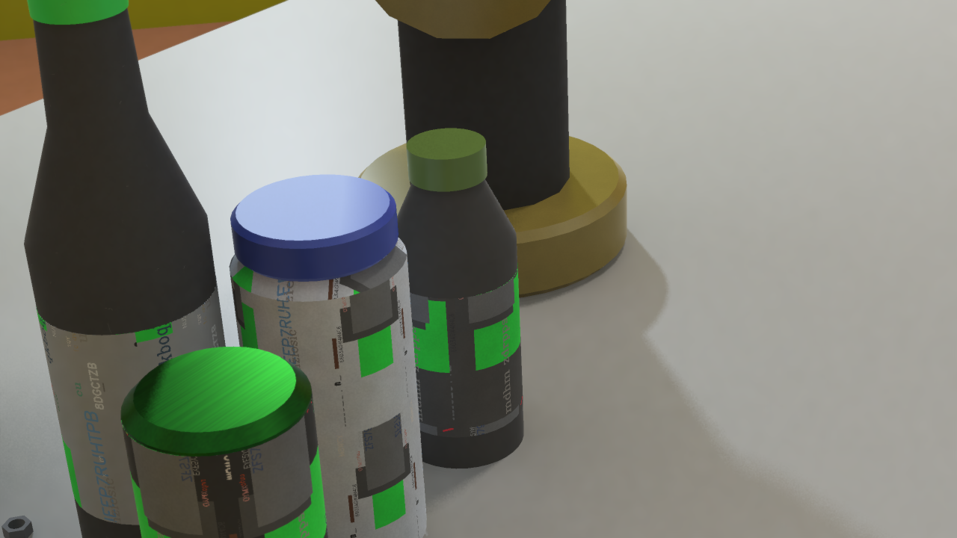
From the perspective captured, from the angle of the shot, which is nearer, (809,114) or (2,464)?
(2,464)

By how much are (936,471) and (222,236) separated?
1.284 feet

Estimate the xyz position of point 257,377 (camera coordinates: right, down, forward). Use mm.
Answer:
(-62, 30, 445)

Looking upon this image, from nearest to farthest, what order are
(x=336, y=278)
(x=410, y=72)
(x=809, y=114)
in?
(x=336, y=278)
(x=410, y=72)
(x=809, y=114)

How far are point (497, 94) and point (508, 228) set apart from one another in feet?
0.472

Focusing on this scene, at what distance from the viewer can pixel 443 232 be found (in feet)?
1.945

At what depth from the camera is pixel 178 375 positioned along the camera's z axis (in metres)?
0.448

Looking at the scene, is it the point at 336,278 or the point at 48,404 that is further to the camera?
the point at 48,404

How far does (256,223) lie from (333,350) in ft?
0.160

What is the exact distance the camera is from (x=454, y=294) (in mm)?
599

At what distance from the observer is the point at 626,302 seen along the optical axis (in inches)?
29.56

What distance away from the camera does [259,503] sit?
431 mm

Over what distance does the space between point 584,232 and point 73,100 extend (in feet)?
1.054

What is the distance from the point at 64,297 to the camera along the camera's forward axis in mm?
507

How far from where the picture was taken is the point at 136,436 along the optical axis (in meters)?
0.428

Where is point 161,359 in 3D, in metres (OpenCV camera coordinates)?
(-0.103, 0.029, 0.518)

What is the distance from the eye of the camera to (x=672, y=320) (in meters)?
0.734
